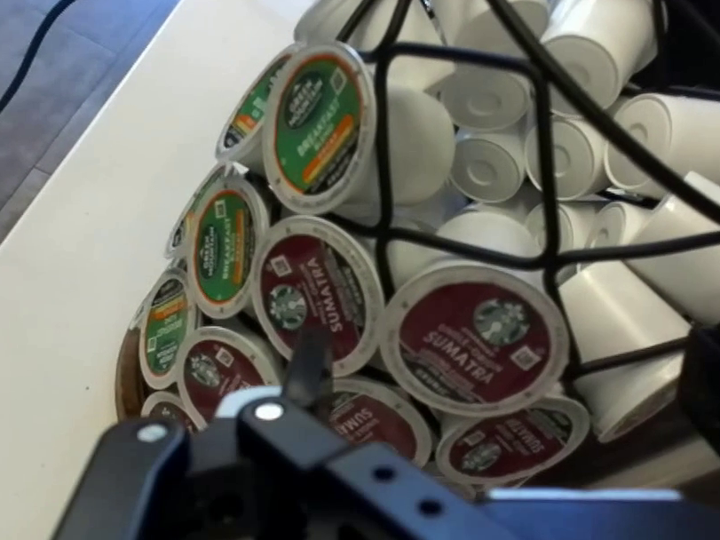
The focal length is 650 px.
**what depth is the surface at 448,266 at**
162 millimeters

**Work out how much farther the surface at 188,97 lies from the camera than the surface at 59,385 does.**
152 millimeters

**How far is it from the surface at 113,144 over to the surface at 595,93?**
296 millimeters

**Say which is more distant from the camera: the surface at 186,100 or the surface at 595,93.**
the surface at 186,100

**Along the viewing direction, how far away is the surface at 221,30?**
533 millimeters

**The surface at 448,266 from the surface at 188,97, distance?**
364 millimeters

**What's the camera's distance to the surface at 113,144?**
415 millimeters

